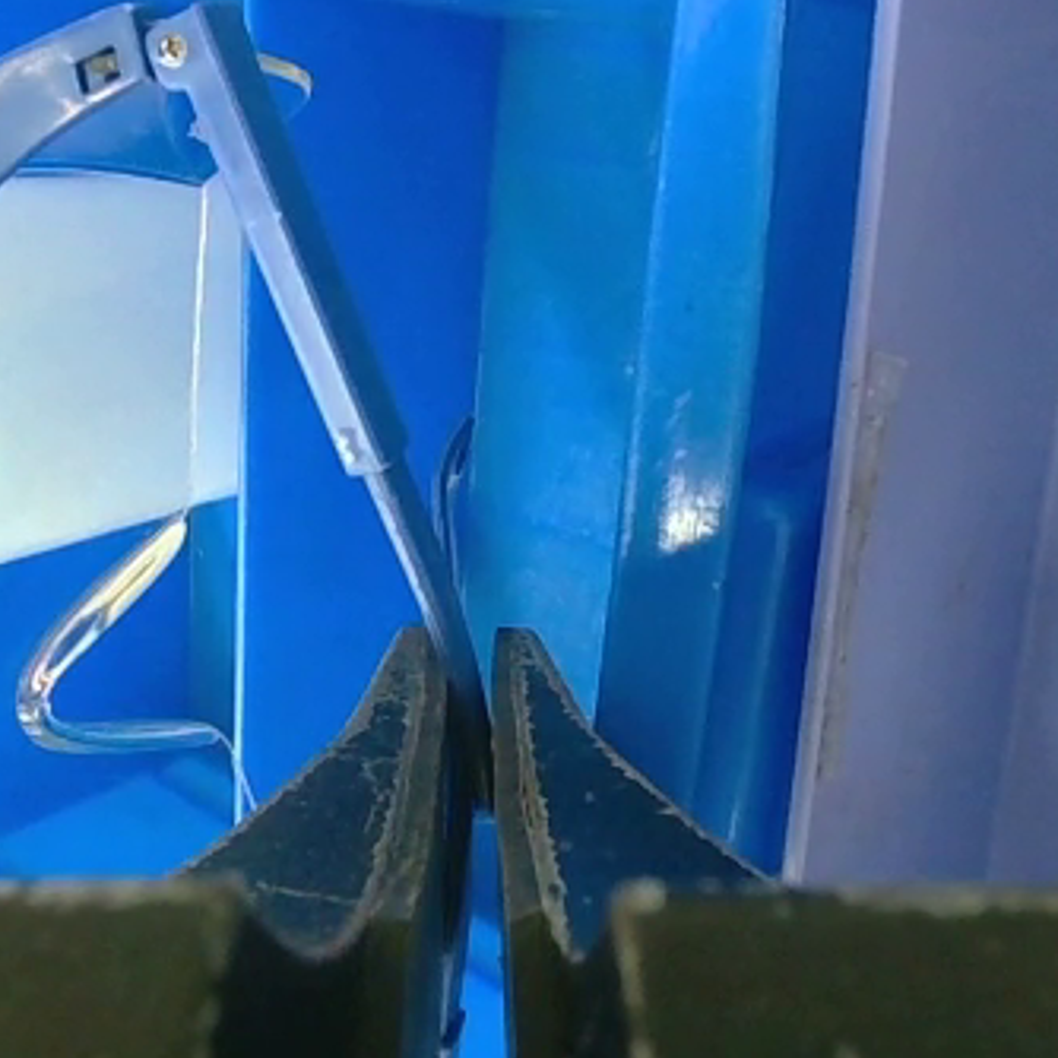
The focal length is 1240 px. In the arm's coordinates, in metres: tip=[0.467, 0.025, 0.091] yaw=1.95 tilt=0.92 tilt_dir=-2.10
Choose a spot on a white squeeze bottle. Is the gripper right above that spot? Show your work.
White squeeze bottle: at (64, 394)
Spot straight below the gripper: (755, 538)
Offset right in the picture ≈ -0.065 m
Offset up in the picture ≈ 0.028 m
Picture right, in the arm's axes = (cos(yaw), sin(yaw)) = (cos(1.95), sin(1.95)) = (-0.370, 0.929)
Picture up, in the arm's axes = (-sin(yaw), cos(yaw)) = (-0.929, -0.370)
Move = offset right × picture right + offset up × picture up = -0.065 × (-0.370, 0.929) + 0.028 × (-0.929, -0.370) = (-0.002, -0.071) m
Target = tip + move = (0.467, 0.025) + (-0.002, -0.071) = (0.465, -0.046) m
Distance to move = √((-0.002)² + (-0.071)²) = 0.071 m
Lined up (within 0.02 m)? 0.071 ≥ 0.02, so no
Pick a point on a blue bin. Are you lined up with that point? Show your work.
Blue bin: at (578, 134)
Spot straight below the gripper: (755, 538)
Offset right in the picture ≈ -0.033 m
Offset up in the picture ≈ 0.067 m
Picture right, in the arm's axes = (cos(yaw), sin(yaw)) = (cos(1.95), sin(1.95)) = (-0.370, 0.929)
Picture up, in the arm's axes = (-sin(yaw), cos(yaw)) = (-0.929, -0.370)
Move = offset right × picture right + offset up × picture up = -0.033 × (-0.370, 0.929) + 0.067 × (-0.929, -0.370) = (-0.050, -0.055) m
Target = tip + move = (0.467, 0.025) + (-0.050, -0.055) = (0.417, -0.030) m
Distance to move = √((-0.050)² + (-0.055)²) = 0.074 m
Lined up (within 0.02 m)? 0.074 ≥ 0.02, so no
